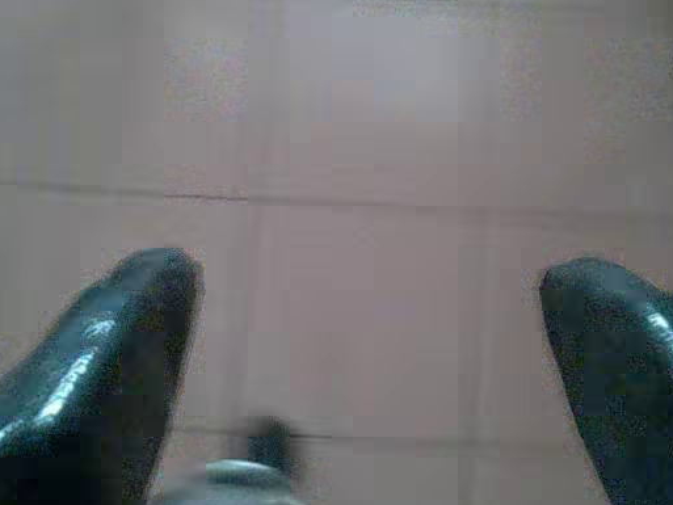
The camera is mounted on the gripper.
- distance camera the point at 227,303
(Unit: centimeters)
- About 68.4 cm from the camera.
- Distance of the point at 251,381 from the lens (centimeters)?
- I'd say 66.5 cm.
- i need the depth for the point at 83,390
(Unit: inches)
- Its depth is about 2.4 in.
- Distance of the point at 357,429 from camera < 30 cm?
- no
